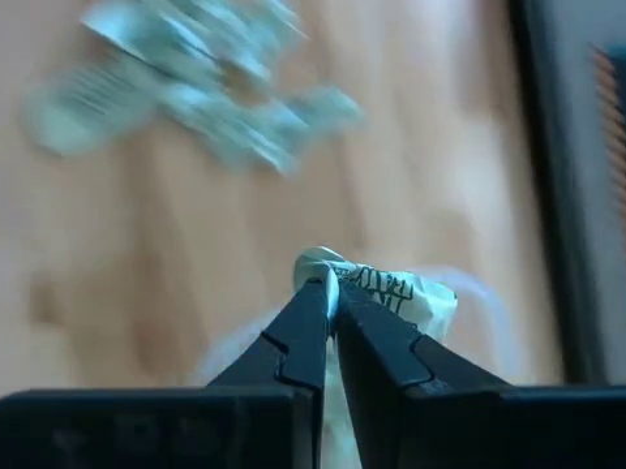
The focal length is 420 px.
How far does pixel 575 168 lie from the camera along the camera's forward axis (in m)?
0.265

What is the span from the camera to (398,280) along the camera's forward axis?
0.374ft

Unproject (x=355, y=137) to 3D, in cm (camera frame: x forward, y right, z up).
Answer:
(22.4, 2.2, 5.1)

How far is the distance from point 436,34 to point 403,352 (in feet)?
0.756

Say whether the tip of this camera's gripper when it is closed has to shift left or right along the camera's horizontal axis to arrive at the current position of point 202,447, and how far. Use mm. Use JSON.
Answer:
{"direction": "left", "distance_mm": 16}

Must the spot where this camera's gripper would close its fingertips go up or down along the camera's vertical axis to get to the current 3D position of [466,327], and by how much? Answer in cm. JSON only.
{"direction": "down", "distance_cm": 3.5}

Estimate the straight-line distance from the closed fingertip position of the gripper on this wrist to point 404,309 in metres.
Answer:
0.018

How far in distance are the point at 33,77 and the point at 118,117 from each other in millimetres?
36

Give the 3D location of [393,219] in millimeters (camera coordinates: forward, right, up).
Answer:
(231, 43, 8)

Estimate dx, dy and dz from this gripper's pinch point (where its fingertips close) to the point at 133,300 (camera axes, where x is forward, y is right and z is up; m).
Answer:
(0.069, -0.083, -0.010)

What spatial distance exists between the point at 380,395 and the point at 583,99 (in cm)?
28.4

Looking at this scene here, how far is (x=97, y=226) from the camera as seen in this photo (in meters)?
0.174

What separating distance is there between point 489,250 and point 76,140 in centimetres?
22.5

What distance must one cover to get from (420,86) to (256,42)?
100mm

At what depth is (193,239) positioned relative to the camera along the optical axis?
190 millimetres

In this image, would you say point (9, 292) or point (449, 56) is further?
point (449, 56)

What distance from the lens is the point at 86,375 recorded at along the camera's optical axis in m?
0.170

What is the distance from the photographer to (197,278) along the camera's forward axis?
0.189 metres

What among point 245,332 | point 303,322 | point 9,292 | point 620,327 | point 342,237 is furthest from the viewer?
point 620,327

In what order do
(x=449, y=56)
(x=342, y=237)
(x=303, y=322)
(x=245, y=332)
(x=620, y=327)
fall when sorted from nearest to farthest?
(x=303, y=322) → (x=245, y=332) → (x=342, y=237) → (x=449, y=56) → (x=620, y=327)

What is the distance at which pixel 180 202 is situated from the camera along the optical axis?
188 mm

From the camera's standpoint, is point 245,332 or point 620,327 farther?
point 620,327

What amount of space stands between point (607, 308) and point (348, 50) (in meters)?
0.233

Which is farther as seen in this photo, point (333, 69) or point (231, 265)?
point (333, 69)

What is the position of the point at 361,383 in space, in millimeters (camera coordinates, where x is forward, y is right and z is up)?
(82, 9, -29)

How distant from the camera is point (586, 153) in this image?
10.85 inches

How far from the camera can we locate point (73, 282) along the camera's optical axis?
0.558 feet
